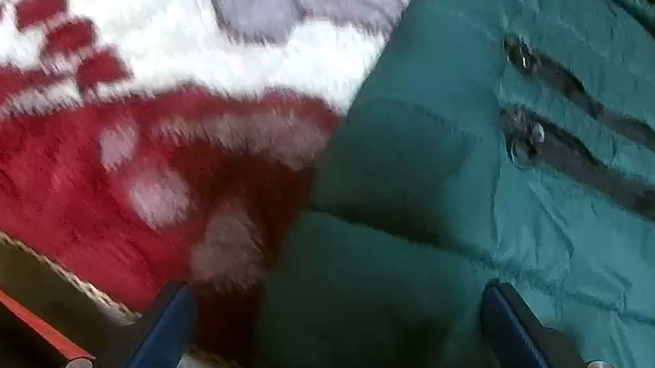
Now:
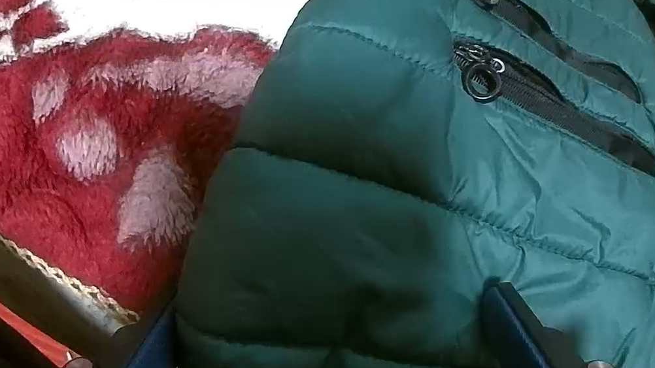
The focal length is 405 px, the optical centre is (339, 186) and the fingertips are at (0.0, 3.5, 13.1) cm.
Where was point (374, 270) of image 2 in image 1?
[429, 320]
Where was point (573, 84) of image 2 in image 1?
[603, 143]
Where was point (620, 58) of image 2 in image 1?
[647, 113]
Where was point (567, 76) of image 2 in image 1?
[598, 135]
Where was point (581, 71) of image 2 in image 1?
[611, 129]
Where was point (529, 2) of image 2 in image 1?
[566, 63]
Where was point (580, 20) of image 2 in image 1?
[612, 76]
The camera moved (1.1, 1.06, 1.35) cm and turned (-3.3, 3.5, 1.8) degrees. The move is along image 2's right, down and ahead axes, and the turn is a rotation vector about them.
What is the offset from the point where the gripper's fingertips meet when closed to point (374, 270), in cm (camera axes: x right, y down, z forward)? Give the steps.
Same point in image 1: (429, 320)
Lens distortion: too large to triangulate
Estimated depth ≈ 9.4 cm
Right of the camera = (x - centre x) × depth / focal length = (374 - 339) × 9.4 / 405 = 0.8 cm
Down from the camera = (y - centre y) × depth / focal length = (270 - 186) × 9.4 / 405 = 1.9 cm
Offset = (right, down, depth) - fingertips = (0.8, 1.9, 9.4) - (0.0, 3.5, 13.1) = (0.8, -1.6, -3.7) cm
Between the fingers? no
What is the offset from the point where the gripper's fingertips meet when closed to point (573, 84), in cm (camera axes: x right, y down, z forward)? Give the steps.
Same point in image 1: (603, 143)
Lens distortion: too large to triangulate
Estimated depth ≈ 13.9 cm
Right of the camera ≈ 9.4 cm
Down from the camera ≈ -4.1 cm
Offset = (right, down, depth) - fingertips = (9.4, -4.1, 13.9) - (0.0, 3.5, 13.1) = (9.4, -7.6, 0.8) cm
Between the fingers? no
